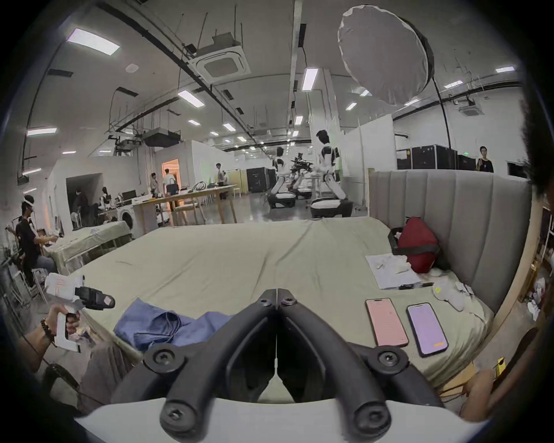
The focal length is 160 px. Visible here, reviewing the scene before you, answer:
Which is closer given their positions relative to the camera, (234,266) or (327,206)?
(234,266)

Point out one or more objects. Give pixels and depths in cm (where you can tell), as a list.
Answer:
- headboard (467, 203)
- red bag (416, 242): 45.0 cm

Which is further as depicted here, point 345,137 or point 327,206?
point 345,137

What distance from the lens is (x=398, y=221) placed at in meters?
0.731

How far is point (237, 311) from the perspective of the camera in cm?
39.8

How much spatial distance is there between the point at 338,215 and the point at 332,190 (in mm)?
438

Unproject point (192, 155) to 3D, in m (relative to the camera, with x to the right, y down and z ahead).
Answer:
(-3.756, -2.932, 6.288)

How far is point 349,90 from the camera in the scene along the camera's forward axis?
5.084 m

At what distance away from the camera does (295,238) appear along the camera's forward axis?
88.0 centimetres

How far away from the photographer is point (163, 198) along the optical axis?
6.695 ft

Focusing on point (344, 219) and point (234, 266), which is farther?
point (344, 219)

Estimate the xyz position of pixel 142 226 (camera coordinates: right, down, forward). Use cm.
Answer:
(-240.1, 7.9, 227.7)

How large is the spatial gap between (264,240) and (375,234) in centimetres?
61.6

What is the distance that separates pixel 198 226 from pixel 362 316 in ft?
4.540

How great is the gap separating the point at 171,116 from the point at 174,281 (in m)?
8.448

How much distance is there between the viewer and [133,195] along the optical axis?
17.178 ft

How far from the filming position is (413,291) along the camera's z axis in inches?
13.63

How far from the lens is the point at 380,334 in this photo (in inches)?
10.09
